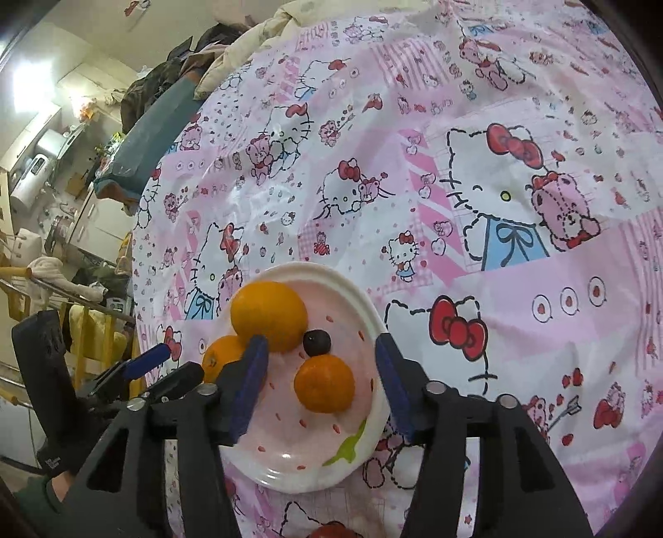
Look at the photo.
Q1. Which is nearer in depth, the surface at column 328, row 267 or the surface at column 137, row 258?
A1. The surface at column 328, row 267.

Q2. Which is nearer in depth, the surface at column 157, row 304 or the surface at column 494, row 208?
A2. The surface at column 494, row 208.

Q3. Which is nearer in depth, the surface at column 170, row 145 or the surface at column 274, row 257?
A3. The surface at column 274, row 257.

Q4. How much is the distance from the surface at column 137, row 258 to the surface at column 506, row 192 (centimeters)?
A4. Approx. 53.6cm.

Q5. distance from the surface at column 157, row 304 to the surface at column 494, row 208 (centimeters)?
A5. Approx. 43.7cm.

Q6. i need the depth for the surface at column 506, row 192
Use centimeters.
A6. Approx. 14.5cm.

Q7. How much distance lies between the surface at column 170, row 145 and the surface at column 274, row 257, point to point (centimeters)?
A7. Approx. 43.9cm.

